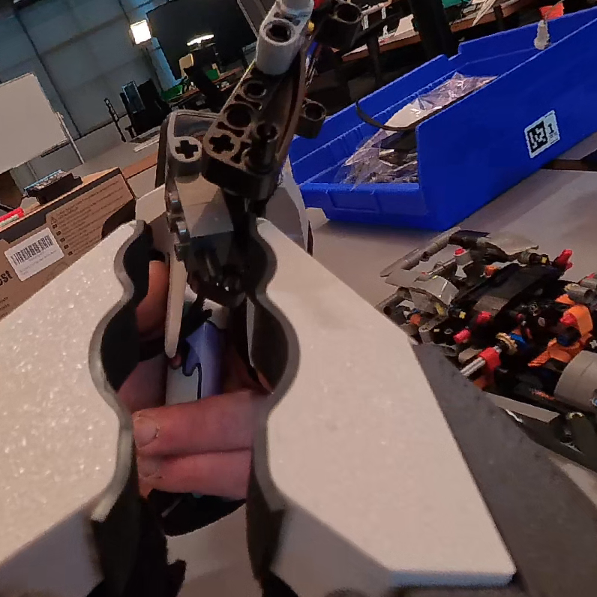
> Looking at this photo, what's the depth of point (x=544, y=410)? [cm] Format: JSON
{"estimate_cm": 30.8}
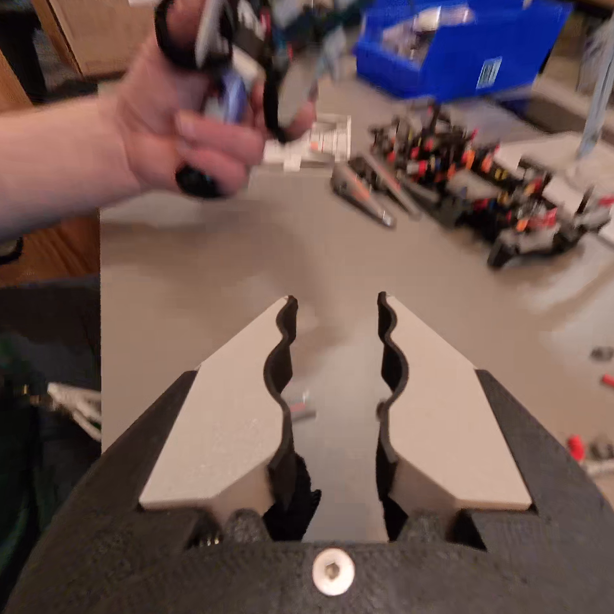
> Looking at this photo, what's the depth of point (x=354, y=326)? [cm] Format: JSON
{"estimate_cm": 26.7}
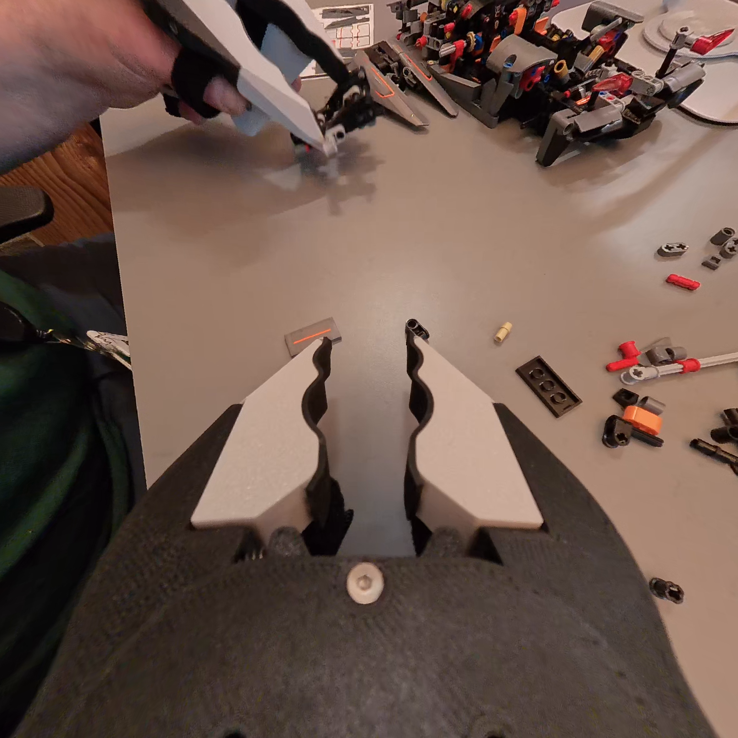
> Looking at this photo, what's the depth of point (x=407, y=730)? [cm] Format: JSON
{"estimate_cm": 3.7}
